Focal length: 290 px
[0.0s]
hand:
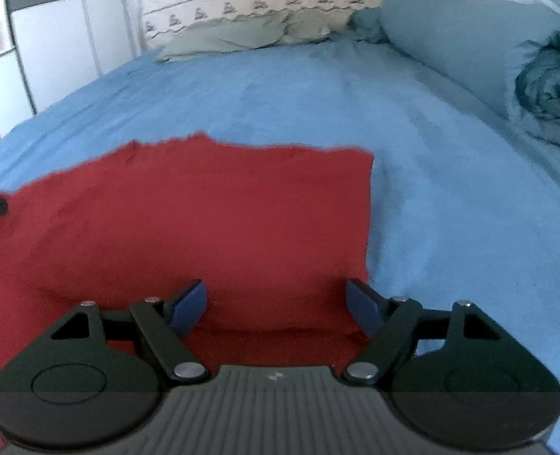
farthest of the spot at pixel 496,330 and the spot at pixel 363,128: The spot at pixel 363,128.
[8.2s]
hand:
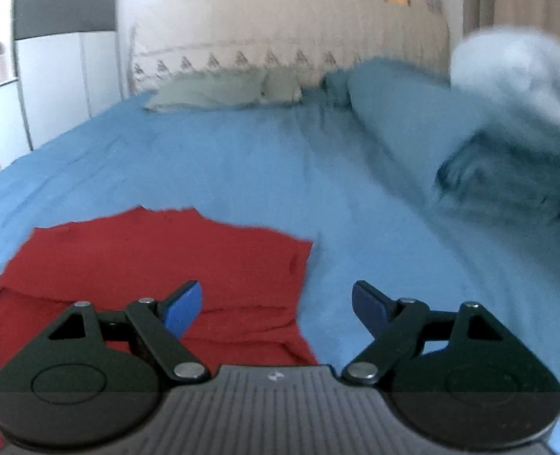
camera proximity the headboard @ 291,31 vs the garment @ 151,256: The garment.
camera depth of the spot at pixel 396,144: 60 cm.
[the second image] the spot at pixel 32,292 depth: 28 cm.
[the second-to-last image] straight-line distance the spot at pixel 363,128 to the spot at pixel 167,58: 103 cm.
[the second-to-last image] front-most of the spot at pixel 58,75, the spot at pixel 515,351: The spot at pixel 515,351.
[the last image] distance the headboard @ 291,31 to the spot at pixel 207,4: 50 cm.
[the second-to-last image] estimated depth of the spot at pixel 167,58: 99 cm.
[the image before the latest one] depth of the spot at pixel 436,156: 27 cm.
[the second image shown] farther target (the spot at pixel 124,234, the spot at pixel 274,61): The spot at pixel 274,61.
